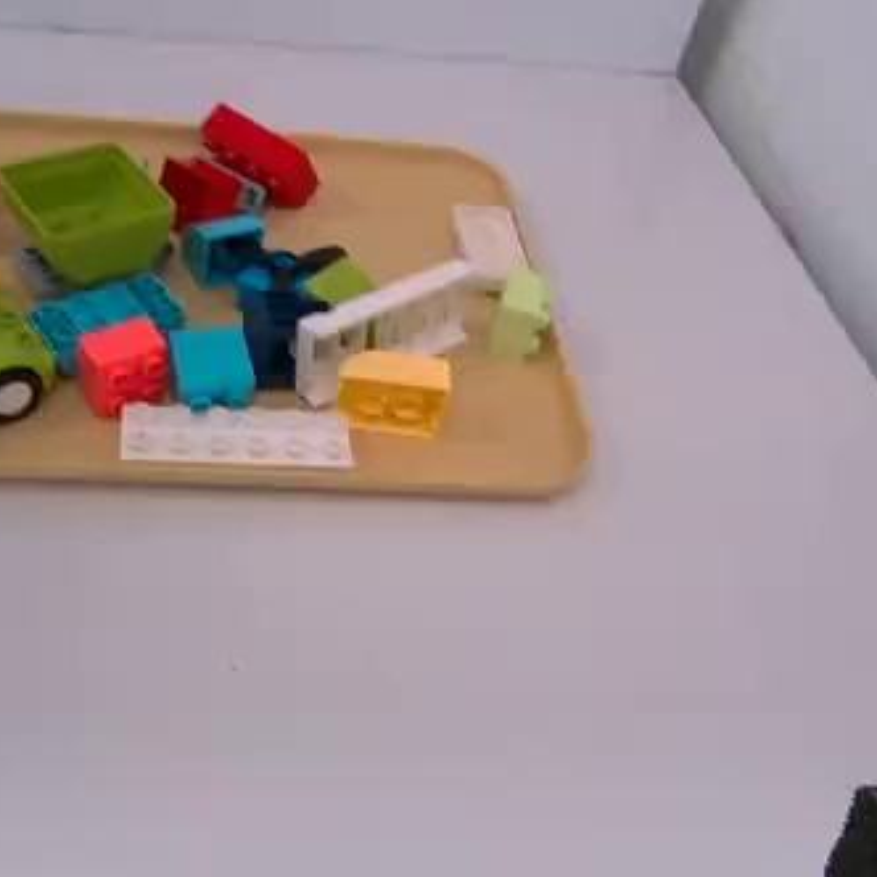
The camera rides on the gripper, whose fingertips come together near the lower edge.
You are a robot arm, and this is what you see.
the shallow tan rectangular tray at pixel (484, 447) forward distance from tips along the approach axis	352 millimetres
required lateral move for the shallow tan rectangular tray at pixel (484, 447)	right
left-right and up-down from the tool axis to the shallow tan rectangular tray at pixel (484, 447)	61 millimetres to the right, then 120 millimetres down
